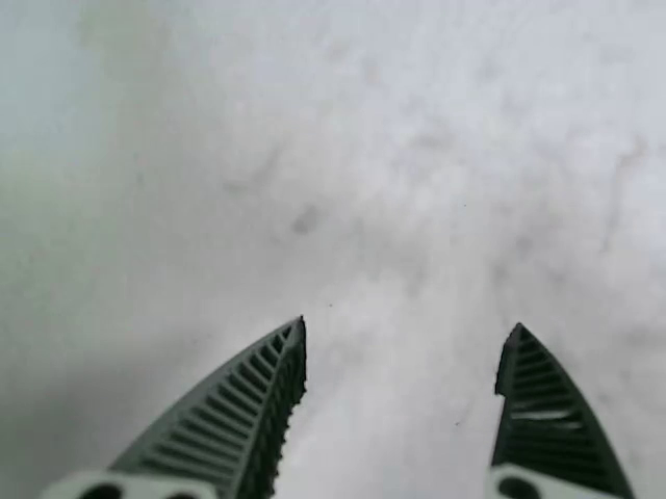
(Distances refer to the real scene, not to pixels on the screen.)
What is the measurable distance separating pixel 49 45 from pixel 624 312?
7.80 inches

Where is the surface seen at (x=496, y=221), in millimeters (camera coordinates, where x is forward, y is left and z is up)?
(146, -54, 7)

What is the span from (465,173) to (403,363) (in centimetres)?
6.2

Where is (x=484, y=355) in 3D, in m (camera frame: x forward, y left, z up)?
(0.146, -0.050, -0.034)

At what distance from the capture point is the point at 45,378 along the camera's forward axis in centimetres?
14.8

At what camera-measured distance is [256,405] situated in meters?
0.094

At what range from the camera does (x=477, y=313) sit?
14.6 centimetres

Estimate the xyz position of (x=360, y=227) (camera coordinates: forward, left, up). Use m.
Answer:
(0.148, -0.012, 0.005)

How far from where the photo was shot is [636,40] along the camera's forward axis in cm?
14.6

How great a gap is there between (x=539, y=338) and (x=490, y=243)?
0.032m

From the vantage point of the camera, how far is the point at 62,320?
149mm

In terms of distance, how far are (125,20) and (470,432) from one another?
16.8 centimetres

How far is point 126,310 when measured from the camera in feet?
0.488

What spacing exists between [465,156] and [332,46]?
0.054 m

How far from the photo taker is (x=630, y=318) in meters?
0.145

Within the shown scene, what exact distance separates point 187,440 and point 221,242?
73 millimetres

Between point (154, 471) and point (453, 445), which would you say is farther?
point (453, 445)

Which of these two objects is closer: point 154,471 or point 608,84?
point 154,471

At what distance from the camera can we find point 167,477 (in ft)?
0.254

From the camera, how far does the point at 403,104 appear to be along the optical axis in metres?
0.148
